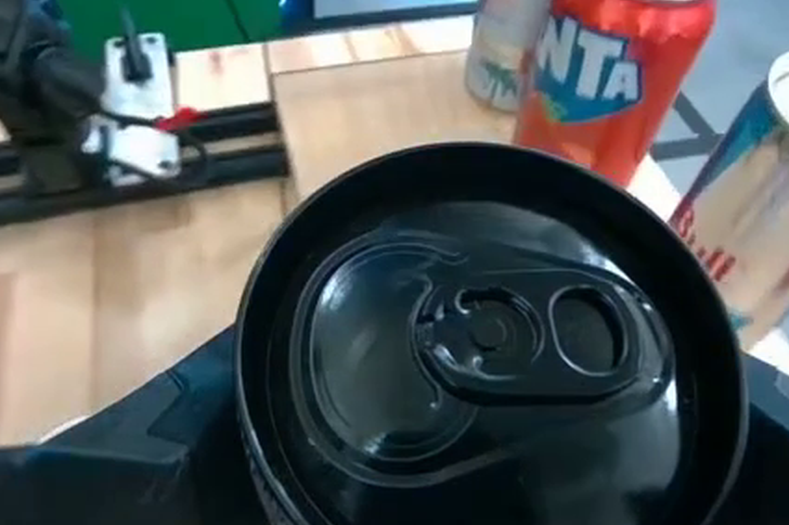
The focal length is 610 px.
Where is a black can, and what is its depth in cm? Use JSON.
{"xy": [492, 396], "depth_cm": 6.3}
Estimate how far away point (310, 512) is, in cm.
6.2
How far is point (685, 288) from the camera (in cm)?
7.5
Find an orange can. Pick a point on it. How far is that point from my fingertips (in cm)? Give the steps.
Where the fingertips would meet: at (469, 328), depth ≈ 10.9 cm
Orange can: at (628, 25), depth ≈ 22.5 cm
Forward = object depth - fingertip depth = 22.5 - 10.9 = 11.6 cm
Right of the fingertips ≈ 7.1 cm
Down from the fingertips ≈ -9.3 cm
Total distance = √(forward² + right² + down²) = √(11.6² + 7.1² + (-9.3)²) = 16.5 cm
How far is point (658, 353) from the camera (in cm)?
7.1
